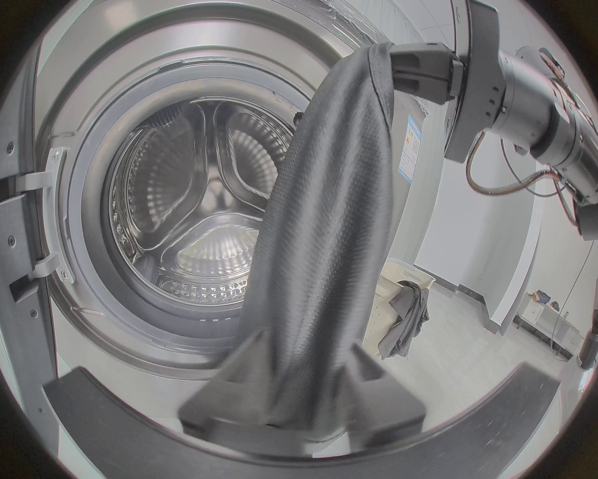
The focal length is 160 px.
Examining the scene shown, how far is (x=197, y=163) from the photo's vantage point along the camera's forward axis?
13.04 inches

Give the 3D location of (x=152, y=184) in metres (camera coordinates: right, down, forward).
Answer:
(-0.347, -0.130, 0.291)

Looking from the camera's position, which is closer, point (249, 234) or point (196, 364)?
point (196, 364)

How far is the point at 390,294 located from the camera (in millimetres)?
473

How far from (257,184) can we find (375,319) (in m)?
0.59

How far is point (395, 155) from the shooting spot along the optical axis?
0.712 feet

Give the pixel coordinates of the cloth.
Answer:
[324,236]

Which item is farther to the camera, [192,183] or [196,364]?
[192,183]

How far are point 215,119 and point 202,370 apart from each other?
51.5 cm

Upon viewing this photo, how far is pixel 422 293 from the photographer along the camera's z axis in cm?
48.7

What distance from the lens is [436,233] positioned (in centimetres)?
176.9

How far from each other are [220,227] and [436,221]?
2492 millimetres

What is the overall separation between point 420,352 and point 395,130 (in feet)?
3.18

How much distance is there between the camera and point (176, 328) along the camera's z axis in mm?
166

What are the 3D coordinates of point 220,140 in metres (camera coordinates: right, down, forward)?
(-0.195, -0.247, 0.343)

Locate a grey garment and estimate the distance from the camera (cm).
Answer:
[407, 314], 43.3 cm

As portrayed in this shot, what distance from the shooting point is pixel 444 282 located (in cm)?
165.1

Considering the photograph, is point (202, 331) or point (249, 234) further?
point (249, 234)

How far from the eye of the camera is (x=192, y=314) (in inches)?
8.25
